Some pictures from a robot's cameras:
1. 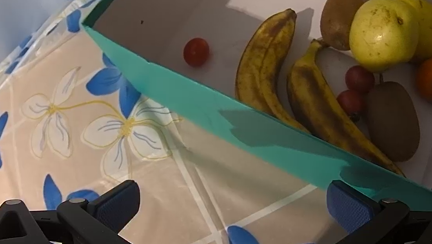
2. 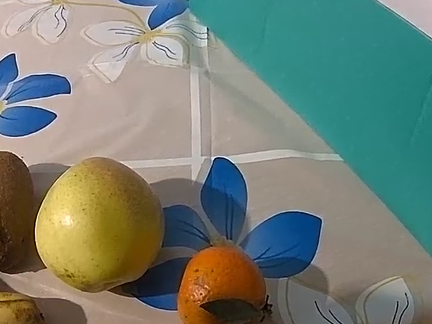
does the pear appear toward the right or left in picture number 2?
left
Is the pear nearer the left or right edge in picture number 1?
right
